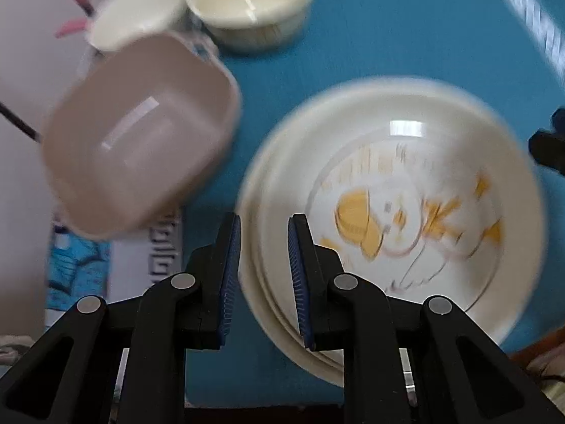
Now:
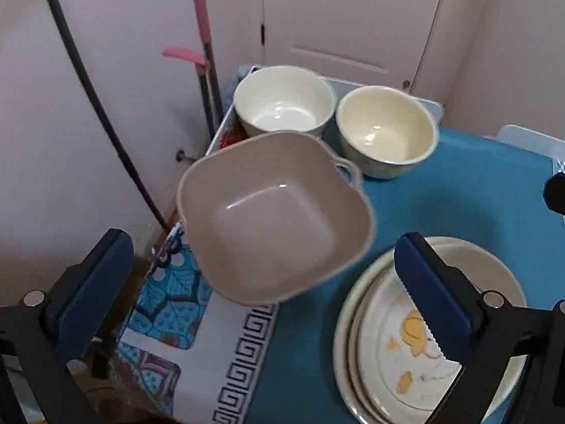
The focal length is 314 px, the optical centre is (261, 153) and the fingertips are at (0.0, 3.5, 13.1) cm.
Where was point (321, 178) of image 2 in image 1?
[186, 70]
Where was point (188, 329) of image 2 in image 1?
[99, 289]
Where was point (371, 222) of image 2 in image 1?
[235, 87]
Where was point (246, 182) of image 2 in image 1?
[112, 112]
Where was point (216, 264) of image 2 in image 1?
[97, 210]
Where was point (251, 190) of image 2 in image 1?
[121, 117]
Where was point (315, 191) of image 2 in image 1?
[188, 89]
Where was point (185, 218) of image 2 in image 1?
[59, 180]
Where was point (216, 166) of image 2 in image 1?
[73, 109]
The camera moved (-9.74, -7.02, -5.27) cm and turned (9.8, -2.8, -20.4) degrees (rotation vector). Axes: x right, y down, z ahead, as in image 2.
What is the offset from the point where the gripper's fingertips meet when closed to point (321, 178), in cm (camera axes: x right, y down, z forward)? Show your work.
Match in image 1: (186, 70)
Lens distortion: small
Corrected for the turn = (186, 70) rotated by (-9.8, 2.8, 20.4) degrees = (227, 108)
Parallax in x = 227 - 321 = -94 px
Pixels from centre = 227 - 261 = -34 px
Depth = (focal length * move right - pixels from centre * move ahead) / parallax = (314 * (-9.74) - (-34) * (-5.27)) / (-94) = (-3058.36 - 179.18) / (-94) = -3237.54 / (-94) = 34.4 cm
Right of the camera = (x - centre x) * depth / focal length = (321 - 261) * 34.4 / 314 = 6.6 cm
Down from the camera = (y - centre y) * depth / focal length = (178 - 153) * 34.4 / 314 = 2.7 cm
Offset = (right, down, depth) - fingertips = (6.6, 2.7, 34.4) - (0.0, 3.5, 13.1) = (6.6, -0.8, 21.3) cm
Between the fingers? no
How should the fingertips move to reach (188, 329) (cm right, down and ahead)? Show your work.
Match in image 1: (99, 289)
Lens distortion: too large to triangulate
Depth by eye ~ 26.8 cm
Right of the camera ~ -7.2 cm
Down from the camera ~ 17.3 cm
Offset = (right, down, depth) - fingertips = (-7.2, 17.3, 26.8) - (0.0, 3.5, 13.1) = (-7.2, 13.8, 13.7) cm
Between the fingers? no
